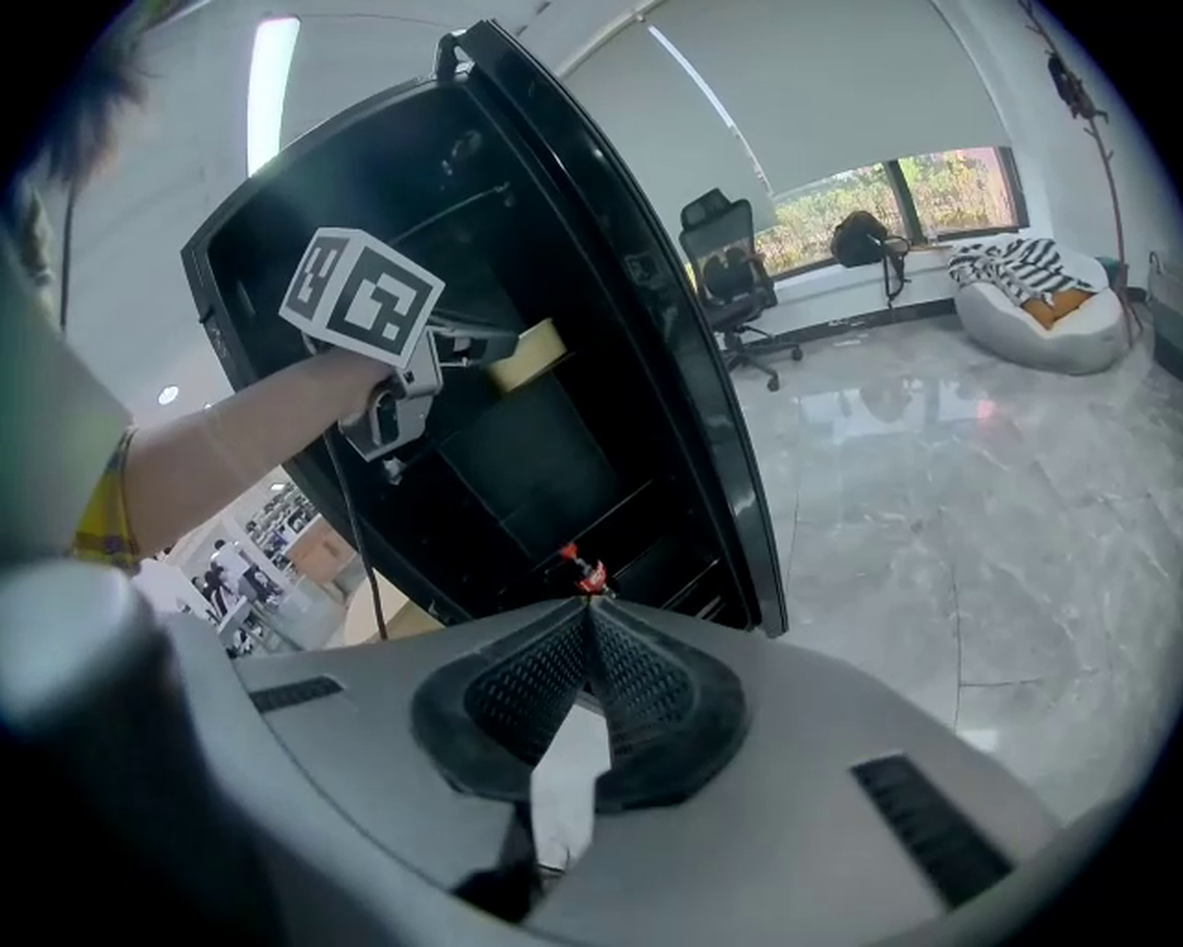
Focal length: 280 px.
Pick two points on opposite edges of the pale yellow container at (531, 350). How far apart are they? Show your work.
Actual size ~ 9.9 cm
Edges: (494, 382), (559, 333)
Size in pixels = sqrt((559 - 494)**2 + (382 - 333)**2) = 81 px
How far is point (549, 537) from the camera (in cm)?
57.8
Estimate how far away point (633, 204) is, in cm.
17.7
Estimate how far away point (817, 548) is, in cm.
58.7
